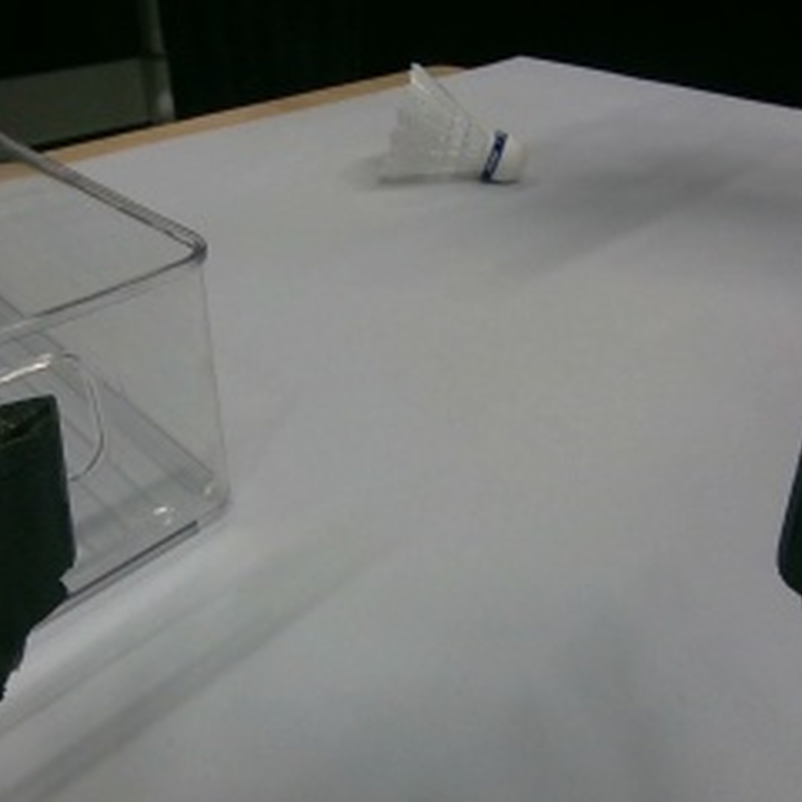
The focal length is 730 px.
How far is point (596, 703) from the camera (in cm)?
15.9
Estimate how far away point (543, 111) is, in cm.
53.8
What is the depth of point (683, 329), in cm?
28.8
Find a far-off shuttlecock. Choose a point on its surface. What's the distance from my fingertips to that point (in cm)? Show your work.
Where the fingertips would meet: at (419, 449), depth: about 11.4 cm
Far-off shuttlecock: at (446, 138), depth: about 39.7 cm
Ahead = object depth - fingertip depth = 39.7 - 11.4 = 28.3 cm
Right of the fingertips: about 3.9 cm
Down from the fingertips: about -15.2 cm
Straight-line distance = sqrt(ahead^2 + right^2 + down^2) = sqrt(28.3^2 + 3.9^2 + (-15.2)^2) = 32.4 cm
